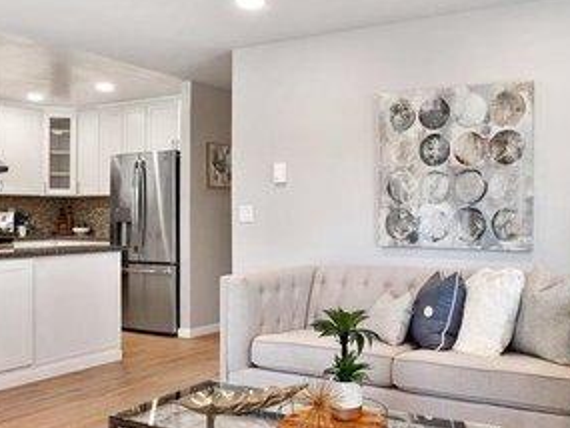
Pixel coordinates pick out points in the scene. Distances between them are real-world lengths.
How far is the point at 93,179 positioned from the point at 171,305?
1.92 m

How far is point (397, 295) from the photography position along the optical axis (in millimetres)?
3260

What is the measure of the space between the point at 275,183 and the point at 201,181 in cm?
167

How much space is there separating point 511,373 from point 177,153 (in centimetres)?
414

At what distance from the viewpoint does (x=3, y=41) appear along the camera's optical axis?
446 cm

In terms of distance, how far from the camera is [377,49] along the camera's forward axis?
3.72 metres

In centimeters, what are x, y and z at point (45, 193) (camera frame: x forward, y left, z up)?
(692, 256, 22)

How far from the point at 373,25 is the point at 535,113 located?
1.25 metres

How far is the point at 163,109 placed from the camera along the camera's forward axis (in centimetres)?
627

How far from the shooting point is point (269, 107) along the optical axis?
427 cm

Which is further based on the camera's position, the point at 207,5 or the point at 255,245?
the point at 255,245

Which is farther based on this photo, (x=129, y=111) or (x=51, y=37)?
(x=129, y=111)

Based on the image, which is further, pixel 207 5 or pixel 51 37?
pixel 51 37

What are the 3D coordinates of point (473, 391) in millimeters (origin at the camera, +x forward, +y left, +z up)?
(2407, -842, -795)

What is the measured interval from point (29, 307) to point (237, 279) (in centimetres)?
181

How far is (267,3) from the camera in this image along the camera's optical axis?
11.3 feet

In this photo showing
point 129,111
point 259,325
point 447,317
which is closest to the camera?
point 447,317

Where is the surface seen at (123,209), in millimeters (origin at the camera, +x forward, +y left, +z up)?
(6139, 1560, 44)

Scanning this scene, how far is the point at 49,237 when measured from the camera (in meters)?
7.32

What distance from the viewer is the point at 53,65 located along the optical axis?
5.12 m

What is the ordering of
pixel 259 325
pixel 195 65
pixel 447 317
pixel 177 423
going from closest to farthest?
pixel 177 423 → pixel 447 317 → pixel 259 325 → pixel 195 65

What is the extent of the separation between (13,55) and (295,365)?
3448 millimetres

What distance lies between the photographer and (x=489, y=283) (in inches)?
108
